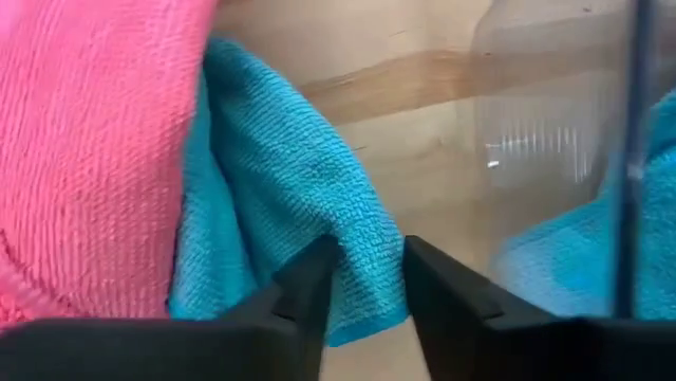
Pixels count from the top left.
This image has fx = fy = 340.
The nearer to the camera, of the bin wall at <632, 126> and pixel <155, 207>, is pixel <155, 207>.
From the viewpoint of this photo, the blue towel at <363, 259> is 10 cm away.
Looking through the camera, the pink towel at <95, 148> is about 9 cm away.
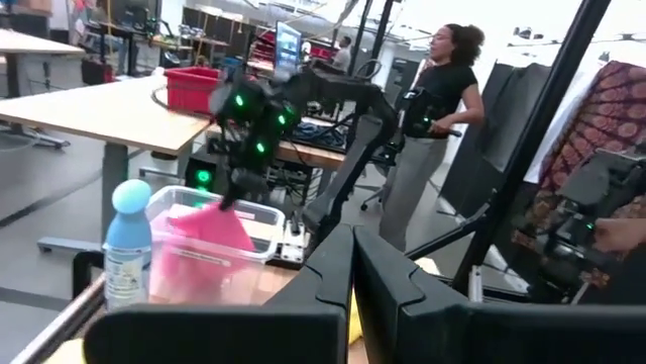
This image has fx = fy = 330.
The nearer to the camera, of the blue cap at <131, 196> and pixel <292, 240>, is the blue cap at <131, 196>.
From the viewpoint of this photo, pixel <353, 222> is 323 cm away.
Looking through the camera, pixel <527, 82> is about 323 cm away.
